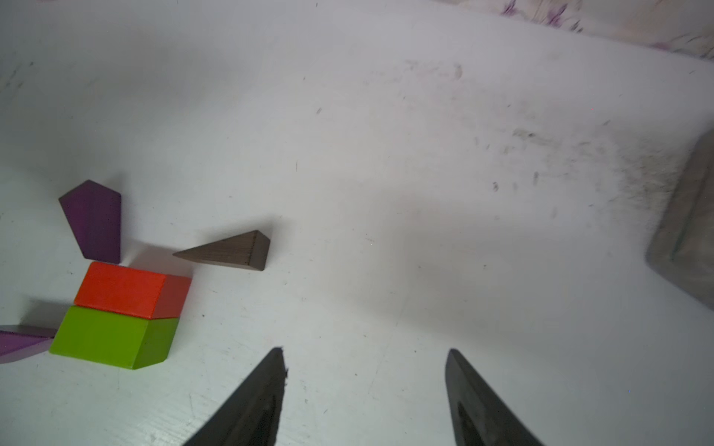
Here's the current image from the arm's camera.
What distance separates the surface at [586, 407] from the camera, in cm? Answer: 18.4 cm
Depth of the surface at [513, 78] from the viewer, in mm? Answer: 281 mm
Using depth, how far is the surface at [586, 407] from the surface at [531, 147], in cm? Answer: 20.9 cm
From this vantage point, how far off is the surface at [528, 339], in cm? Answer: 19.8 cm
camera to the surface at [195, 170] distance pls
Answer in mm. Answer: 245 mm
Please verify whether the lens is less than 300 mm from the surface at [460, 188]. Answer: Yes
